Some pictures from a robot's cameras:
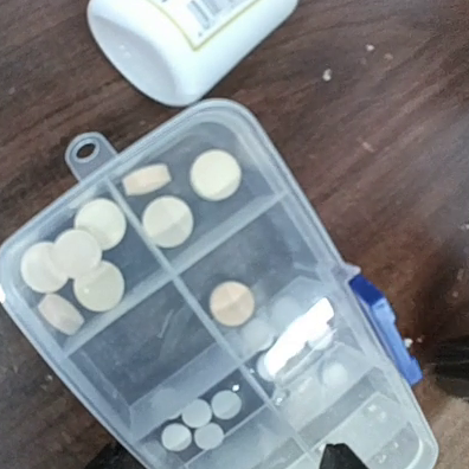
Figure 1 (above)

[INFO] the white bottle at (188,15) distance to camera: 7 centimetres
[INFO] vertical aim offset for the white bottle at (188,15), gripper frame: 10 centimetres up
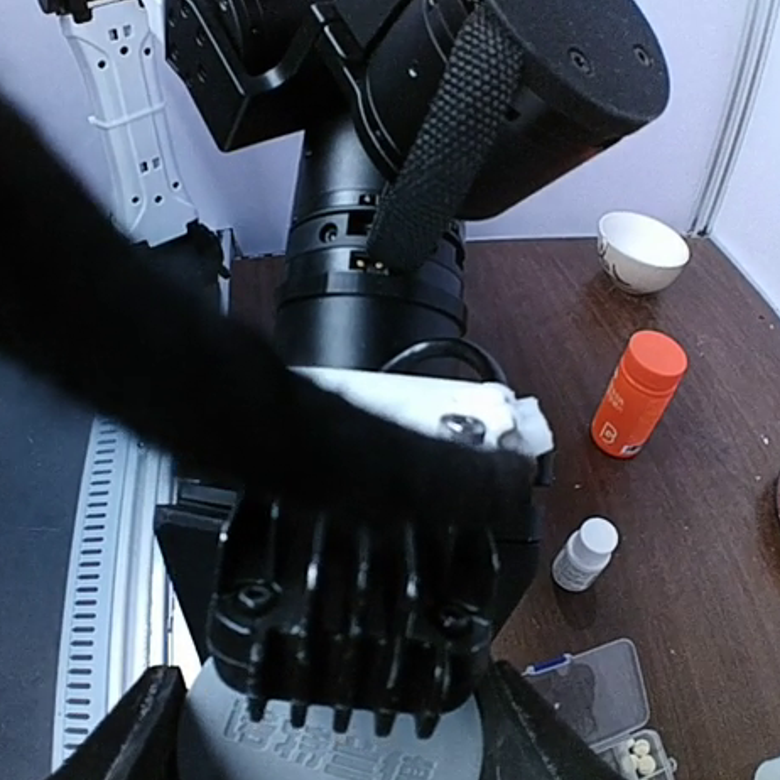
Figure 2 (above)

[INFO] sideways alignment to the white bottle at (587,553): 18 centimetres to the right
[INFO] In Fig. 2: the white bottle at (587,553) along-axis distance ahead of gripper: 21 centimetres
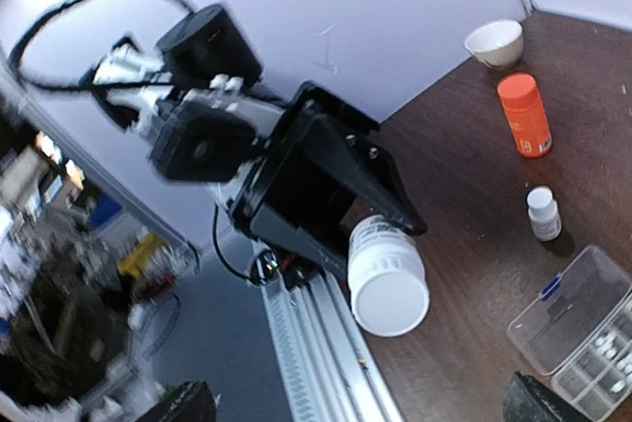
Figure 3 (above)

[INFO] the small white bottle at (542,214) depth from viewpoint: 36 centimetres
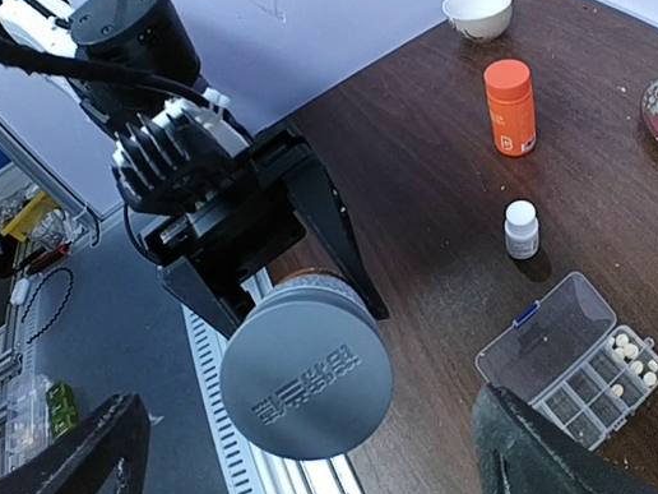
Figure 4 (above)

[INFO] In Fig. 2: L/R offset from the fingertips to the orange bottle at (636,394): 25 centimetres to the right
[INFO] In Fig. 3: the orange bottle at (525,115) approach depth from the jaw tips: 37 centimetres
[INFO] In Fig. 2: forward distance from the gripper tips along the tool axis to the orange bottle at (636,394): 31 centimetres
